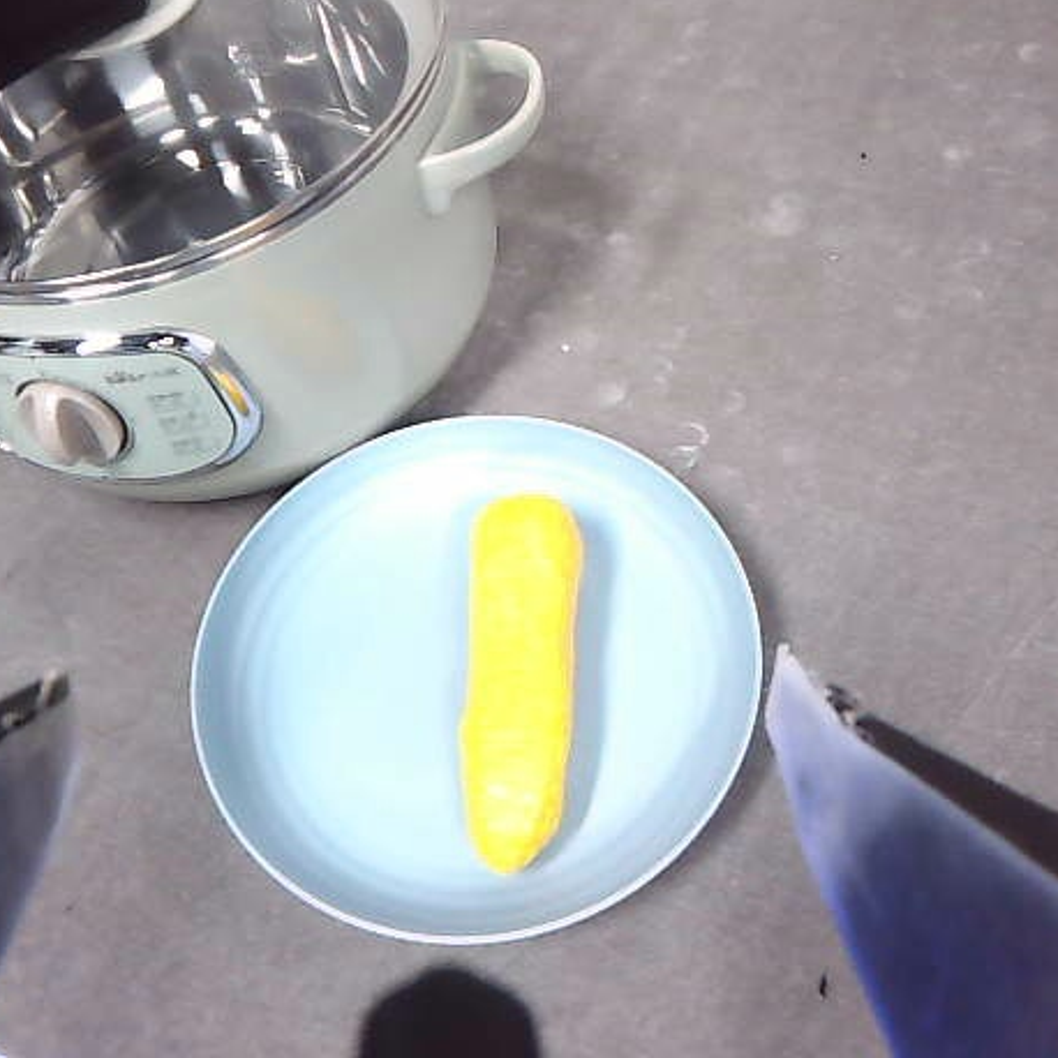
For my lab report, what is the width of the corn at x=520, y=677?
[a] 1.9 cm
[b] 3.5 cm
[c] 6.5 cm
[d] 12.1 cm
b
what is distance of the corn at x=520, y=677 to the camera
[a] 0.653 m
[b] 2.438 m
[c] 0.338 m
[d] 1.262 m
c
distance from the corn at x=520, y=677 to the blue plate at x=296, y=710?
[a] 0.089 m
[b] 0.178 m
a
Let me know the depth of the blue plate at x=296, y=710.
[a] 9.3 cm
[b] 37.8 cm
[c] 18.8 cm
b
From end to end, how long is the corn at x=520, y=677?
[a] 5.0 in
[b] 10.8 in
a
